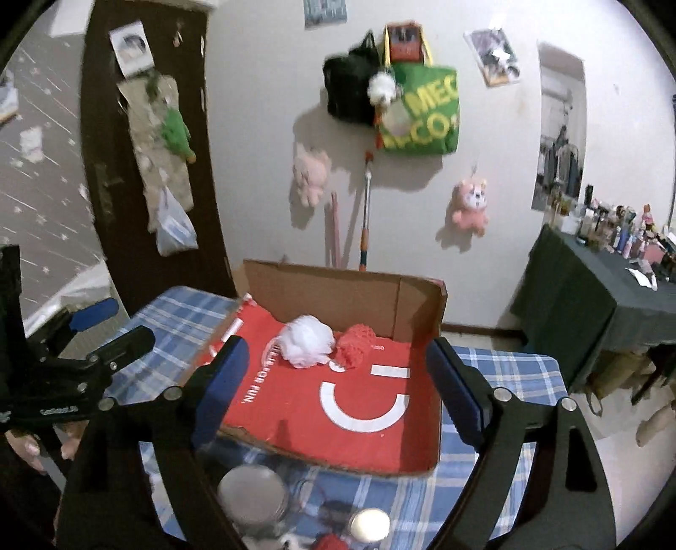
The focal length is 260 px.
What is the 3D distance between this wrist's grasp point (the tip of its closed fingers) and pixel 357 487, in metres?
0.257

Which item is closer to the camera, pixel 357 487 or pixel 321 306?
pixel 357 487

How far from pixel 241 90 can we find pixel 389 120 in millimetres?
840

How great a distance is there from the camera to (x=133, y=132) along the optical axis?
76.1 cm

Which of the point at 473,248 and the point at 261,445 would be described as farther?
the point at 473,248

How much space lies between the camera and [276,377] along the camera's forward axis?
1.307 ft

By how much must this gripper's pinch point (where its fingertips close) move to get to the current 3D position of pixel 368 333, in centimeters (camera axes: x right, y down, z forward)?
(5.4, 7.0, 29.9)

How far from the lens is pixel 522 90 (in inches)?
28.23

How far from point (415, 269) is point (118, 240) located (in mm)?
1452

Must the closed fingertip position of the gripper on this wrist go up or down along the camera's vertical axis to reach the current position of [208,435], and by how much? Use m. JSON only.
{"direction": "down", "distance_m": 0.020}

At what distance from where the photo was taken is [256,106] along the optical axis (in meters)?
1.119

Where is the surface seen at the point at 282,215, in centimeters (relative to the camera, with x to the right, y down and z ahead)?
(-29.2, -30.0, 139.8)

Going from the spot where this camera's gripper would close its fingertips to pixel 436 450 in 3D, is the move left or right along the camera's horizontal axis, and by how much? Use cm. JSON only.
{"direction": "right", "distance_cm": 10.9}

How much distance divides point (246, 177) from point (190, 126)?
0.460 meters

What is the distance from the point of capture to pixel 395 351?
0.442 meters

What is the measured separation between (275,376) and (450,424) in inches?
11.28

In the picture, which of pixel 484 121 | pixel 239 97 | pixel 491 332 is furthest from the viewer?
pixel 491 332

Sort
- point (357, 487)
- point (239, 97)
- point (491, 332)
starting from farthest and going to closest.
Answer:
point (491, 332), point (239, 97), point (357, 487)

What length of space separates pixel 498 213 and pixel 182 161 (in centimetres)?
157.7

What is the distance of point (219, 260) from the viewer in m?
1.587

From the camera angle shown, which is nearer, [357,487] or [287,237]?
[357,487]

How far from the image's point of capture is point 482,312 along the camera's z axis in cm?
131.9

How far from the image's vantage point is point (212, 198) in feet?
4.697

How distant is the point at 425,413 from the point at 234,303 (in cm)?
46.7

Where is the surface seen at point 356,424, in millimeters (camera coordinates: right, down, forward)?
(29, 217, 321)

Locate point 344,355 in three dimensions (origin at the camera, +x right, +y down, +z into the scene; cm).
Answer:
(1.4, 13.7, 40.5)

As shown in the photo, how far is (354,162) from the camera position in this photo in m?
1.143
